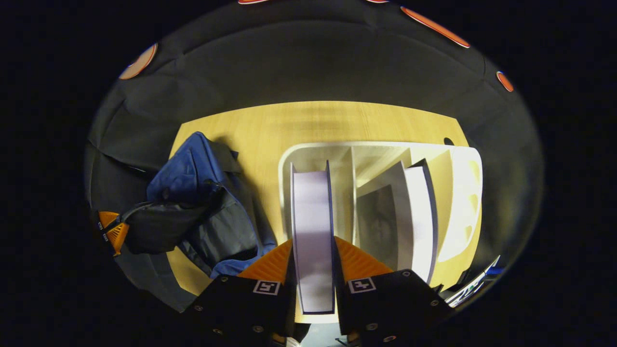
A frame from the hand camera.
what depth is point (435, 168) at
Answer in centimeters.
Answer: 19.7 cm
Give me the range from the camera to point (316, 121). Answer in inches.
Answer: 15.9 in
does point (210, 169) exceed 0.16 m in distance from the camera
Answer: Yes
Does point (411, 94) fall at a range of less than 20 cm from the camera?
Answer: No
